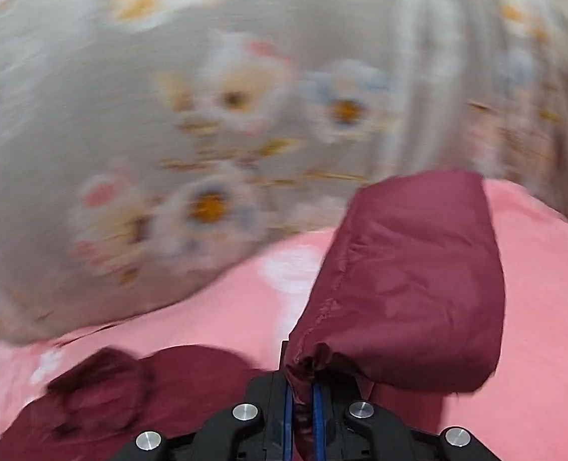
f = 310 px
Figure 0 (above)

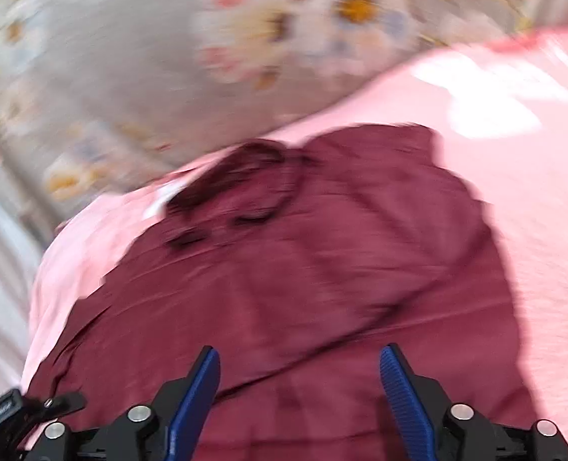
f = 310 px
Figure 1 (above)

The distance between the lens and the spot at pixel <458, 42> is 43.4 centimeters.
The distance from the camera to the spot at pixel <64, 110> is 50.2 centimeters.
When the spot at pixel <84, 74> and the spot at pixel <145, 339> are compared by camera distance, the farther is the spot at pixel <84, 74>.
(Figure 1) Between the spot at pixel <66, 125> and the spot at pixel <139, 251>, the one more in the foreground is the spot at pixel <139, 251>.
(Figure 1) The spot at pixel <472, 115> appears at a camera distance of 27.9 centimeters.
